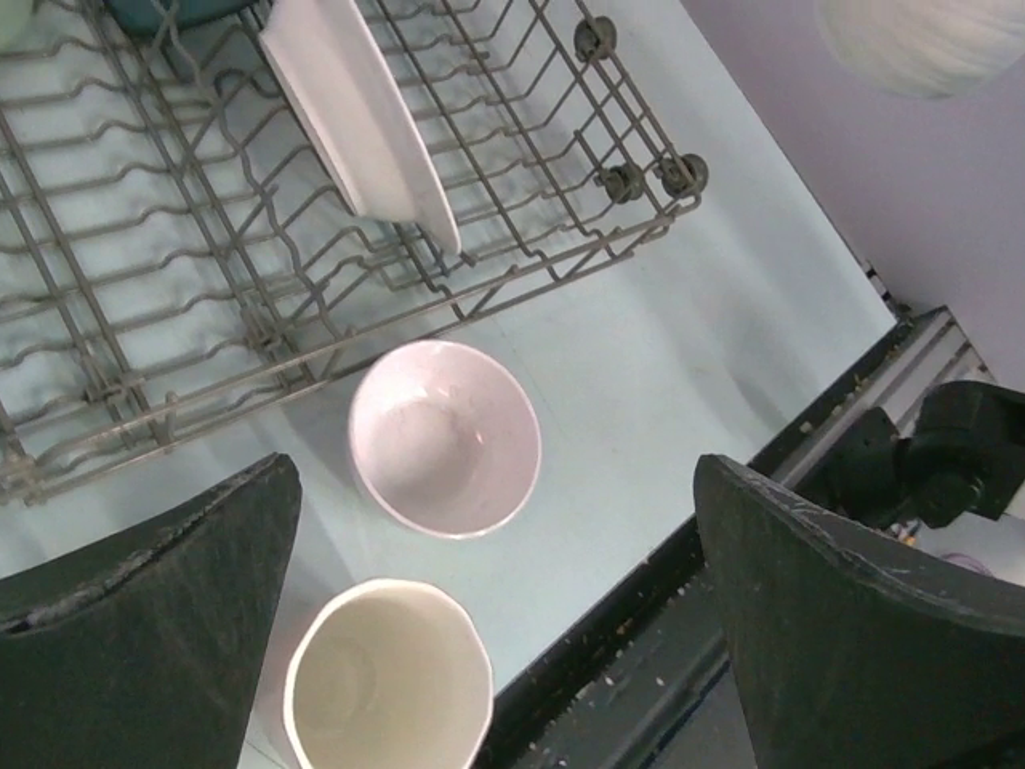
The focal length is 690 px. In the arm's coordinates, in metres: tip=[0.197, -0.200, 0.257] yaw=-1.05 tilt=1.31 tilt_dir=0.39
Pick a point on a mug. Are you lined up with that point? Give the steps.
Mug: at (386, 697)
Where the gripper would land if lowered vertically: (285, 589)
Offset right in the image ≈ 0.050 m
Offset up in the image ≈ -0.052 m
Image right, in the arm's axes = (cos(yaw), sin(yaw)) = (cos(-1.05), sin(-1.05)) = (0.498, -0.867)
Image up, in the arm's axes = (-sin(yaw), cos(yaw)) = (0.867, 0.498)
Move = offset right × image right + offset up × image up = 0.050 × (0.498, -0.867) + (-0.052) × (0.867, 0.498) = (-0.020, -0.069) m
New position = tip + move = (0.197, -0.200) + (-0.020, -0.069) = (0.177, -0.269) m
Distance to move = √((-0.020)² + (-0.069)²) = 0.072 m
Lined up (within 0.02 m)? 0.072 ≥ 0.02, so no
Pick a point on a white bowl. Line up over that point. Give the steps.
White bowl: at (442, 438)
Where the gripper would land if lowered vertically: (285, 589)
Offset right in the image ≈ 0.082 m
Offset up in the image ≈ 0.093 m
Image right, in the arm's axes = (cos(yaw), sin(yaw)) = (cos(-1.05), sin(-1.05)) = (0.498, -0.867)
Image up, in the arm's axes = (-sin(yaw), cos(yaw)) = (0.867, 0.498)
Move = offset right × image right + offset up × image up = 0.082 × (0.498, -0.867) + 0.093 × (0.867, 0.498) = (0.121, -0.025) m
New position = tip + move = (0.197, -0.200) + (0.121, -0.025) = (0.318, -0.225) m
Distance to move = √(0.121² + (-0.025)²) = 0.124 m
Lined up before the move (within 0.02 m)? 0.124 ≥ 0.02, so no
